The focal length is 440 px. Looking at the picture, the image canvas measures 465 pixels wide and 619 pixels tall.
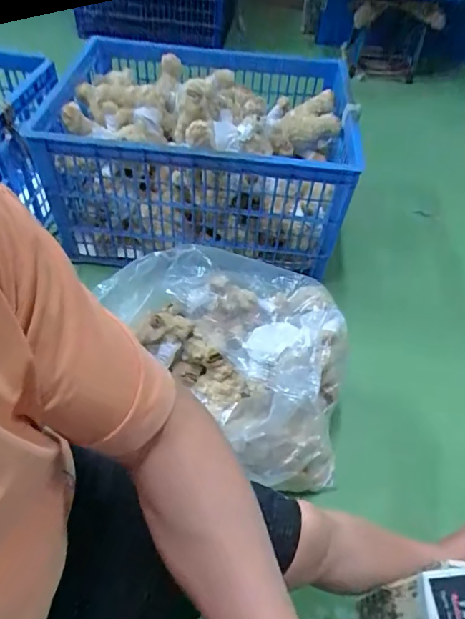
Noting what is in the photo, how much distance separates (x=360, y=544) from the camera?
27.36 inches

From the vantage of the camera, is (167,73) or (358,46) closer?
(167,73)

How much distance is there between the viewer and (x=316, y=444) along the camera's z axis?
2.858 ft

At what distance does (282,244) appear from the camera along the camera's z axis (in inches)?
50.83

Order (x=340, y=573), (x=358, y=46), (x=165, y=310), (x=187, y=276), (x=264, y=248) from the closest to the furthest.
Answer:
(x=340, y=573) → (x=187, y=276) → (x=165, y=310) → (x=264, y=248) → (x=358, y=46)

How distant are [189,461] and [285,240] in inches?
39.14

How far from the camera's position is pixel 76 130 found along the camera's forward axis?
1.15 meters

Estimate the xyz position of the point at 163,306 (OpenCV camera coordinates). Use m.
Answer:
(-0.158, -0.007, 1.016)

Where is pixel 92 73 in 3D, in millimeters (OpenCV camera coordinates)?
(-422, -712, 1340)

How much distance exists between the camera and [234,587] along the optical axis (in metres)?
0.30

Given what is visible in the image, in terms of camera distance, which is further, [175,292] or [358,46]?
[358,46]

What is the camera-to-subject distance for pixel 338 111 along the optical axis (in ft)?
4.34

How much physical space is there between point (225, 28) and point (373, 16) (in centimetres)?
94.2

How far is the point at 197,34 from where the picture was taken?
6.277ft

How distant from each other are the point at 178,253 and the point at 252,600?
0.71 meters

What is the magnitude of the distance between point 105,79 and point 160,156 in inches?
19.17

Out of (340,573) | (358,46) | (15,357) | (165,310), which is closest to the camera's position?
(15,357)

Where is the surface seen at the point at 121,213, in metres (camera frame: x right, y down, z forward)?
(-0.306, -0.266, 1.229)

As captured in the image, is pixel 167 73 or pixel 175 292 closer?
pixel 175 292

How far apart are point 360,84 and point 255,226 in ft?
4.78

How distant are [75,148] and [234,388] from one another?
696mm

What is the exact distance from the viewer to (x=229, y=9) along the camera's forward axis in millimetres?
2041

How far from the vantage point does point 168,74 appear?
53.84 inches
